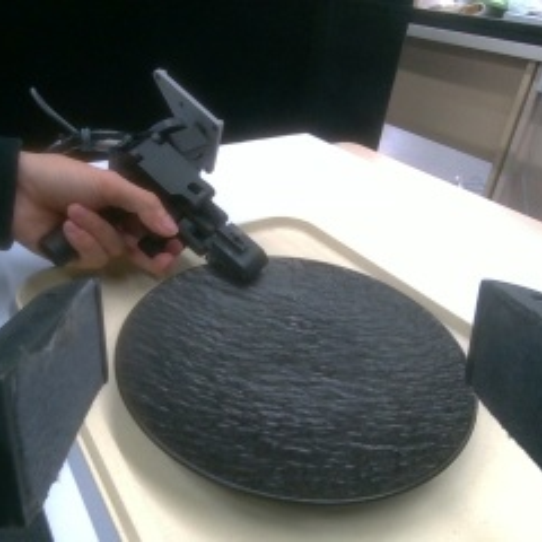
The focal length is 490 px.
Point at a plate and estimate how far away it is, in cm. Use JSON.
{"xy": [294, 373], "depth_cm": 29.0}
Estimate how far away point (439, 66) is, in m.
1.396
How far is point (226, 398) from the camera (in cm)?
26.8
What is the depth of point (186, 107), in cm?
37.6
